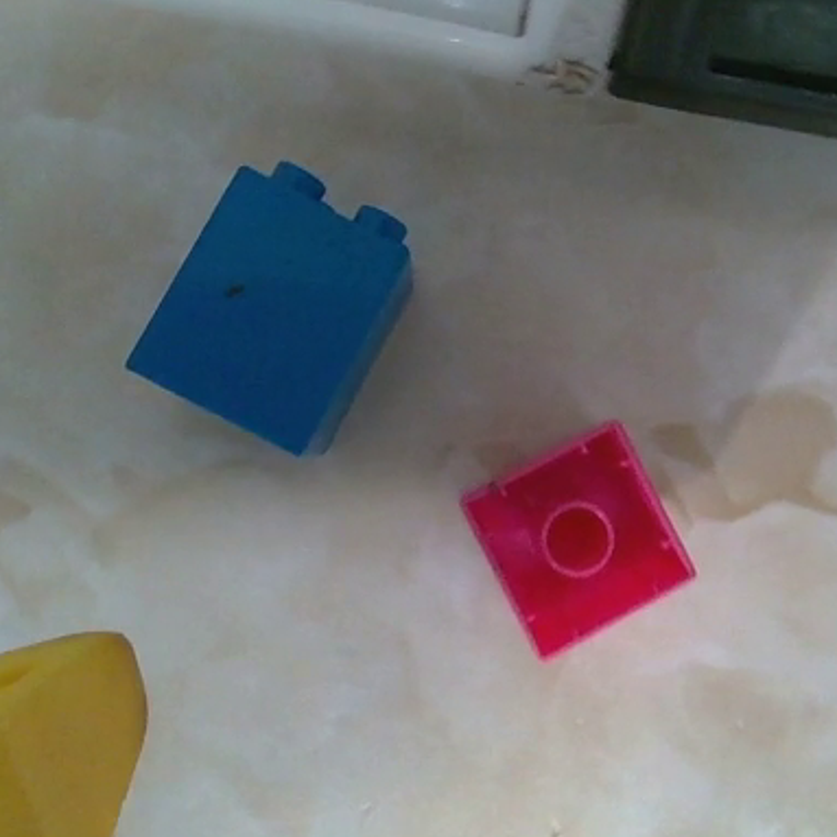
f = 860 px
### Which way do we move the blue lego located at (278, 313) to line it up with the gripper, right or left in the photo?
Right

### The pink lego located at (573, 532) remains still. In the picture, must the blue lego located at (278, 313) travel down or up to get to it?
Down

### In the wrist camera image, does the blue lego located at (278, 313) need to be moved right or left to be at the pink lego located at (573, 532)?
Right

